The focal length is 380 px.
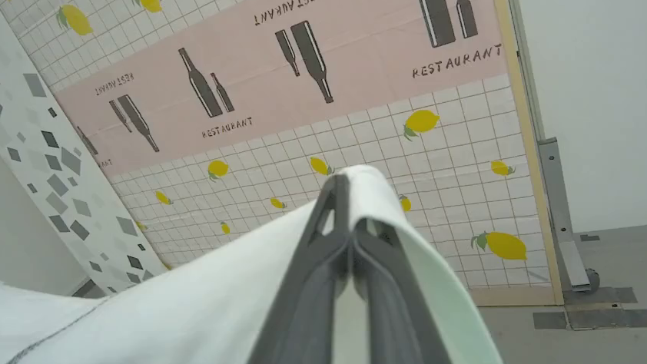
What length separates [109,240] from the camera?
4.937ft

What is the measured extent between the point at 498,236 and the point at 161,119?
3.070ft

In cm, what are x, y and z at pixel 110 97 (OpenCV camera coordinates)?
(-61.8, -24.5, 109.9)

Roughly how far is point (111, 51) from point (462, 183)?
3.165ft

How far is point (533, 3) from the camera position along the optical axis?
761 millimetres

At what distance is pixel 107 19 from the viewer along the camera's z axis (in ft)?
3.134

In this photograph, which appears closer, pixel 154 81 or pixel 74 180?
pixel 154 81

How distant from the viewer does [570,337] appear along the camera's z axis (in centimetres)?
84.6

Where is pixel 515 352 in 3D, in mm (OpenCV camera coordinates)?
(441, 392, 875)

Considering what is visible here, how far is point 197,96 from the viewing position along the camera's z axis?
0.983m

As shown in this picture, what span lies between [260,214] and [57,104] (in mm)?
745

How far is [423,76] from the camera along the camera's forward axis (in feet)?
2.458

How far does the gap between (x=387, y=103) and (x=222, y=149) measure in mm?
489

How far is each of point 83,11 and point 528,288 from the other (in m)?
1.339

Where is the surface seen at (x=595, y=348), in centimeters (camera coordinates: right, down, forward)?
(58.5, 35.7, 80.3)

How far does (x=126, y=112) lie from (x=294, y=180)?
21.45 inches

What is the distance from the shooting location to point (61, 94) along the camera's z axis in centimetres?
116.6

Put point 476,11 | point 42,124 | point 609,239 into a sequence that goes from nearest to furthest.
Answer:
point 476,11 → point 609,239 → point 42,124

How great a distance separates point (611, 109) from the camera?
2.677 feet

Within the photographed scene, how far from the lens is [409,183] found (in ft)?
2.927

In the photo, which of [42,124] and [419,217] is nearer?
[419,217]

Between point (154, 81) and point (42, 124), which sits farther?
point (42, 124)

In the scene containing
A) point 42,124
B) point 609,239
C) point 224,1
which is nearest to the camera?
point 224,1
